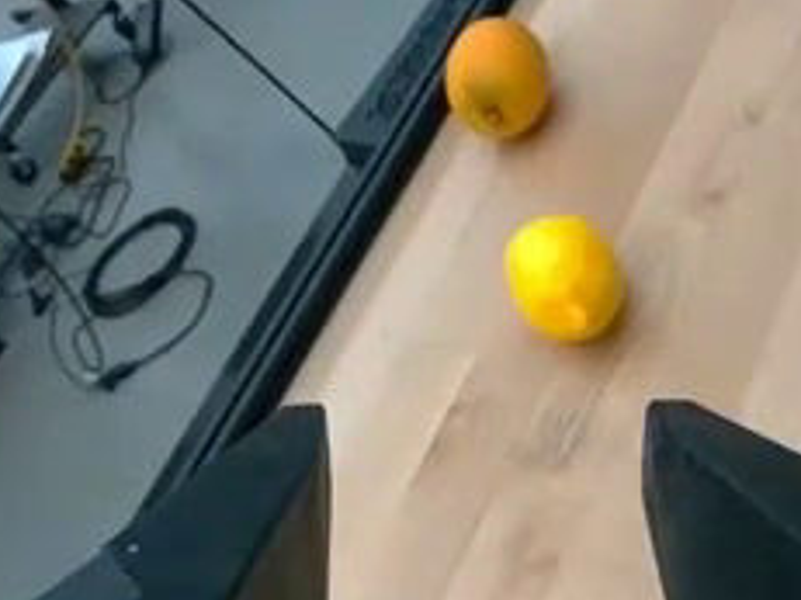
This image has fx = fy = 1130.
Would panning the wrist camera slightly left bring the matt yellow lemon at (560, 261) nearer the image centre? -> no
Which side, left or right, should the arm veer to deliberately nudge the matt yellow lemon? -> right
